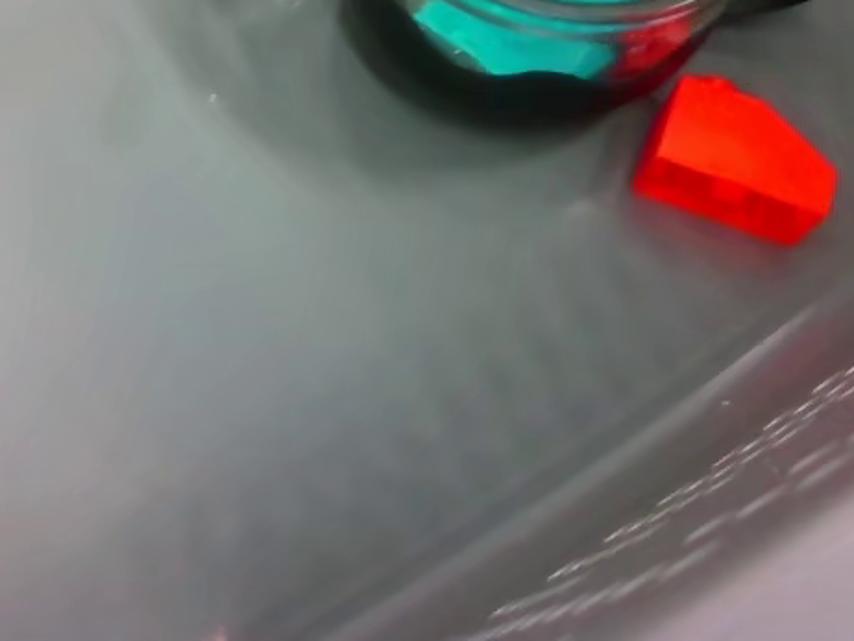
Query: the red block at x=727, y=161 how wide
Result: About 2.4 cm
Query: How much length does the red block at x=727, y=161 have?
Result: About 3.5 cm
